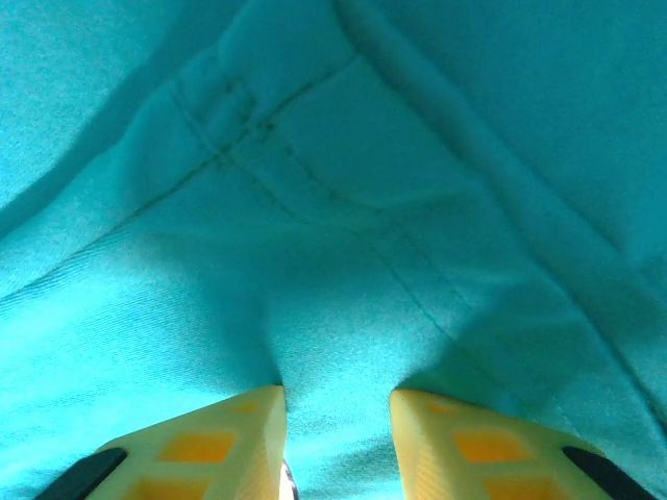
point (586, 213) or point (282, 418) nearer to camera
point (586, 213)

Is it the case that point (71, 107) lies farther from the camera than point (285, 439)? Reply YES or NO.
NO.

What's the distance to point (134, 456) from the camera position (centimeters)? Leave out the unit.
6

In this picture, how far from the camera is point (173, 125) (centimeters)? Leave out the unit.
6

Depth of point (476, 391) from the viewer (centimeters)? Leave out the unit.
8

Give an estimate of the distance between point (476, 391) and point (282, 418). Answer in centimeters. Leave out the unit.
4

